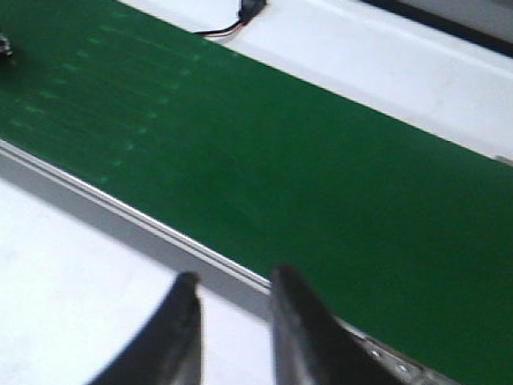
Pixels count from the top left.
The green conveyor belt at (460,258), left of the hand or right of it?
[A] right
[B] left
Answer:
[A] right
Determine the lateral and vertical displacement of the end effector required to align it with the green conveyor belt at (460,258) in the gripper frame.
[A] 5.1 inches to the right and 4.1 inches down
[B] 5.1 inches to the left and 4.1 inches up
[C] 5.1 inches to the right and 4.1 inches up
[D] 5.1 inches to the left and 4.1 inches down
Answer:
[A] 5.1 inches to the right and 4.1 inches down
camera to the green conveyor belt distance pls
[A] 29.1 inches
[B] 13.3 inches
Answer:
[B] 13.3 inches
